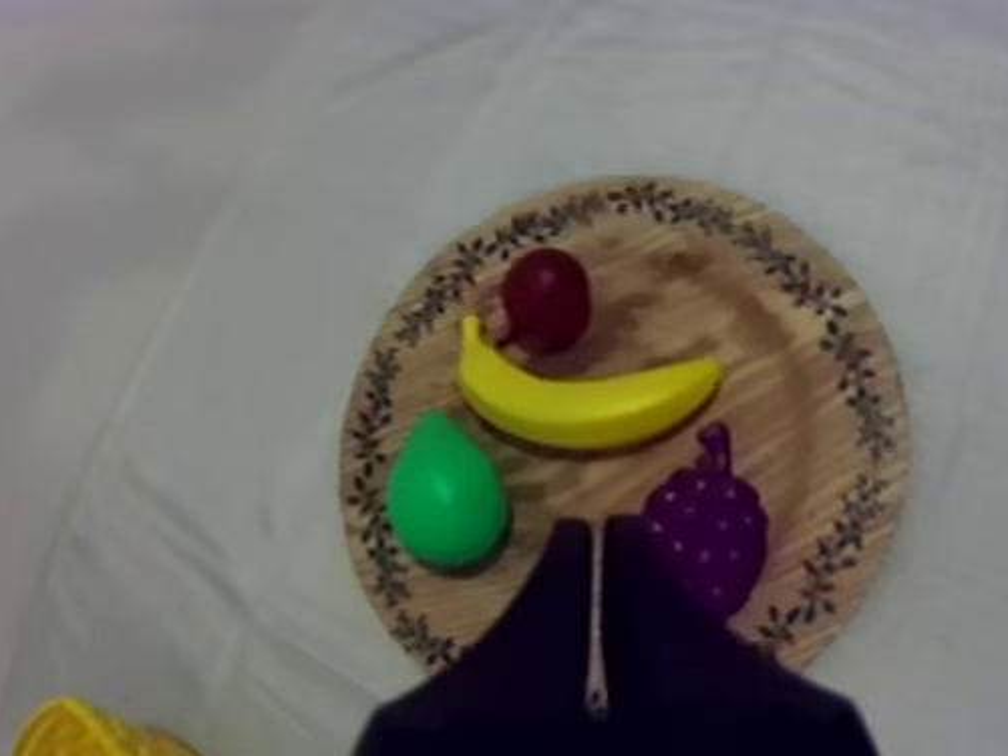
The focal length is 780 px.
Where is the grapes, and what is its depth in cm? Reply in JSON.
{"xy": [707, 535], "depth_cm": 34.8}
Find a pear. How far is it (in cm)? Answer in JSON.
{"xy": [445, 493], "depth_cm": 38.7}
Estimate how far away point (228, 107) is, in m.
0.56
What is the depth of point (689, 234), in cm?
45.8
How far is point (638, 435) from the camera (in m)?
0.41
